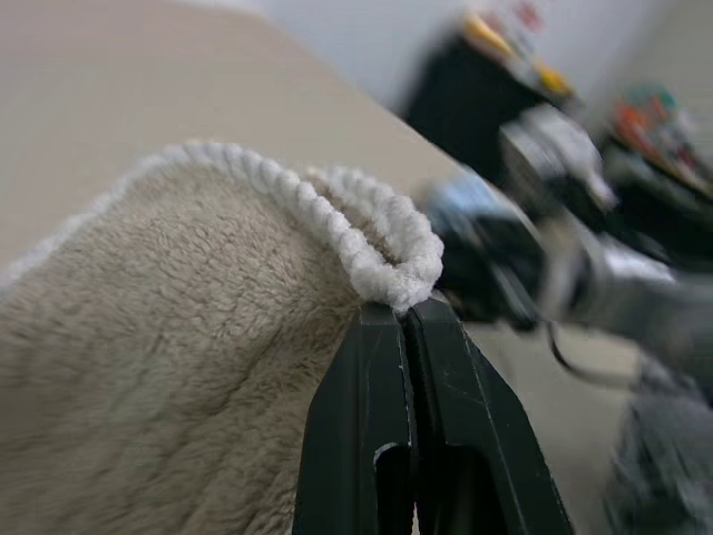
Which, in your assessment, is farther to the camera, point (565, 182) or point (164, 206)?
point (565, 182)

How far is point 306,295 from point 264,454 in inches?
1.40

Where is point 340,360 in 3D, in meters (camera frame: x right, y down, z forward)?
(-0.003, 0.015, 0.071)

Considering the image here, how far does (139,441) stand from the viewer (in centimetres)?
9.6

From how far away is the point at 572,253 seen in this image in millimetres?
237

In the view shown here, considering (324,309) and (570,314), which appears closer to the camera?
(324,309)

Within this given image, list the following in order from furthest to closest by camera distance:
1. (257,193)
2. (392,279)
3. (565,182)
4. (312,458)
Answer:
(565,182), (257,193), (392,279), (312,458)

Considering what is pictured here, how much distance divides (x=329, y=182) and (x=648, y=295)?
0.234 m

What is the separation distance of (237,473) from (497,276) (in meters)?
0.187

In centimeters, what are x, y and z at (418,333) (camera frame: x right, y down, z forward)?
(1.1, 1.1, 7.5)

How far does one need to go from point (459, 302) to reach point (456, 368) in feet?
0.636

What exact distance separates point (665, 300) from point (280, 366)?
250 millimetres

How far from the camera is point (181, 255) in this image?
10.8 centimetres

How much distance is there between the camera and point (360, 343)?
0.073 meters

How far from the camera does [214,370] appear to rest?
9.8cm

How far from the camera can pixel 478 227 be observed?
248 millimetres

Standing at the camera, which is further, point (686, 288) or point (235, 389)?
point (686, 288)

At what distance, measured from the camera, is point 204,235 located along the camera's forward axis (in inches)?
4.32

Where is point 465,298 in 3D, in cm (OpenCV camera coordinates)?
(6.3, 1.6, 25.5)

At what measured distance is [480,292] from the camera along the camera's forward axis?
24.9cm

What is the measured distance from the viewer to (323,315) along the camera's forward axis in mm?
103

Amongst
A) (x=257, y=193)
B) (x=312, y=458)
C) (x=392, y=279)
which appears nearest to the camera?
(x=312, y=458)
